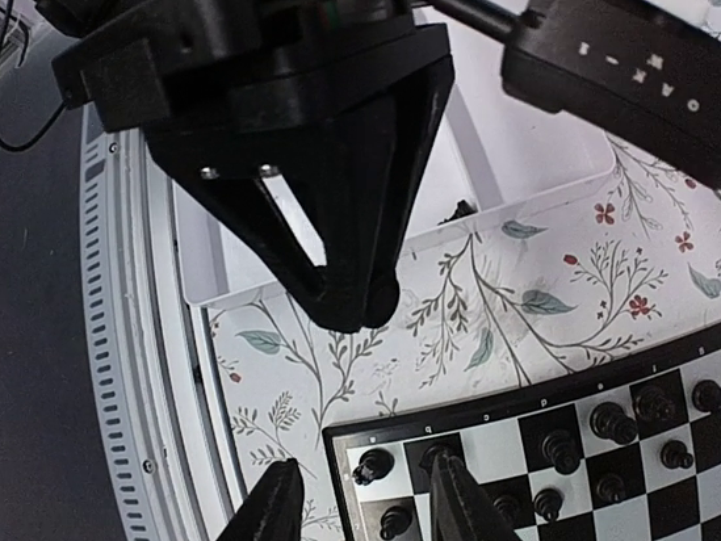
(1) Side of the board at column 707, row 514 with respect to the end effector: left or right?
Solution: right
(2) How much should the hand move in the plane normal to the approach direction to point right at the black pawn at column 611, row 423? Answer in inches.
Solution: right: 5.0, down: 2.9
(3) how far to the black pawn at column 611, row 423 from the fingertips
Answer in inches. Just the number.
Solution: 6.5
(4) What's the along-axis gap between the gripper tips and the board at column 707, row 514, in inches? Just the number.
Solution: 1.0
